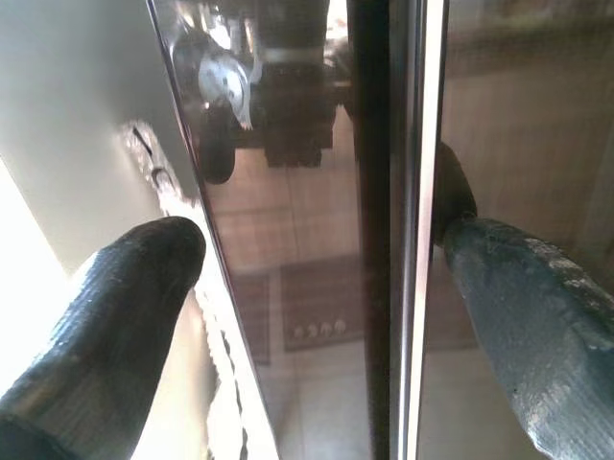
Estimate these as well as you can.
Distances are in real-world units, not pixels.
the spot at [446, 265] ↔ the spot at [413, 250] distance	1.1cm
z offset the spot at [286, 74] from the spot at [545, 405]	2.3cm
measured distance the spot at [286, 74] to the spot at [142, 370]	6.6cm
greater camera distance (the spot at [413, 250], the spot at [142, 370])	The spot at [413, 250]
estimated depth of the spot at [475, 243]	8.4cm
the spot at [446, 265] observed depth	10.5cm
